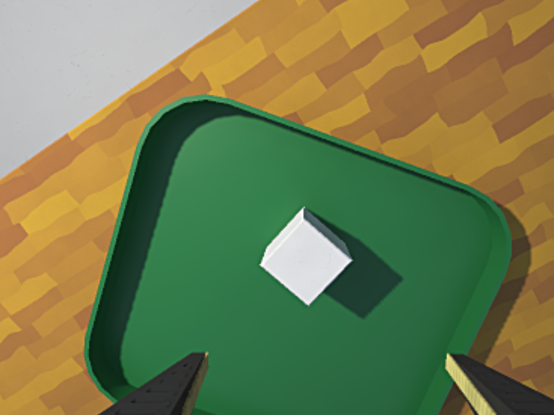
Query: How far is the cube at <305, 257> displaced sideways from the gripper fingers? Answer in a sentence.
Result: The lateral offset of the cube at <305, 257> from the gripper fingertips is 0.002 meters to the left.
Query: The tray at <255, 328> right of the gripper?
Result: no
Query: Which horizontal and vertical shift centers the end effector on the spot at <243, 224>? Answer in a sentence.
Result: Lining up the fingers on the spot at <243, 224> means moving them 0.050 meters to the left and 0.009 meters up.
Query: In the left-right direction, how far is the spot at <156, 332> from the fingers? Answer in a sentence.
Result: In the left-right direction, the spot at <156, 332> is displaced from the claw by 0.129 meters to the left.
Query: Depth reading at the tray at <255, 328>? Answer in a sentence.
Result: The distance from the camera to the tray at <255, 328> is 0.303 meters.
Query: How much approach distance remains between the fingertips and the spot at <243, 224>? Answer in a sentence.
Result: Along the tool axis, the spot at <243, 224> sits beyond the tool tip by 0.177 meters.
